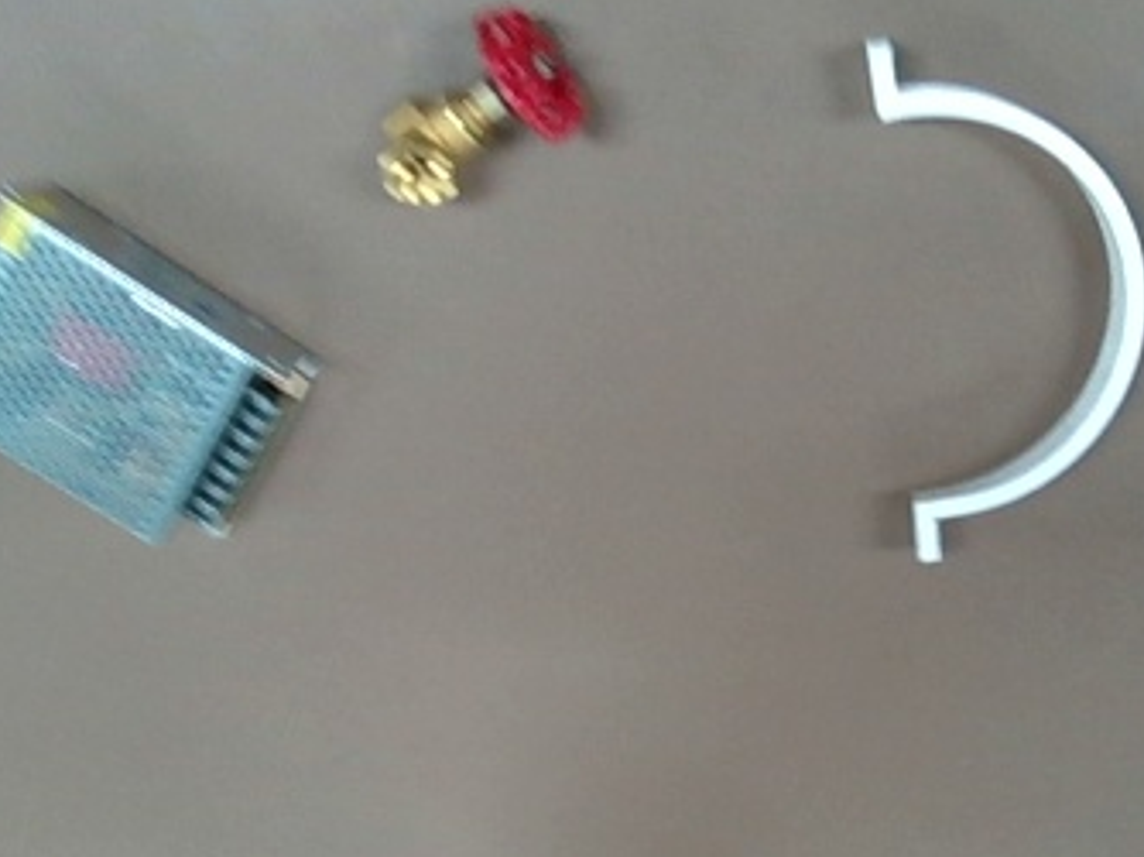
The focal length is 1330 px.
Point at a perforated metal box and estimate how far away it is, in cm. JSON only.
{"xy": [90, 358], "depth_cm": 53.1}
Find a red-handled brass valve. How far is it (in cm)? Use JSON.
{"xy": [532, 83], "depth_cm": 46.7}
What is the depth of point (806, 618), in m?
0.58
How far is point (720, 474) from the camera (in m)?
0.56
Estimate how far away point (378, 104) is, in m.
0.52
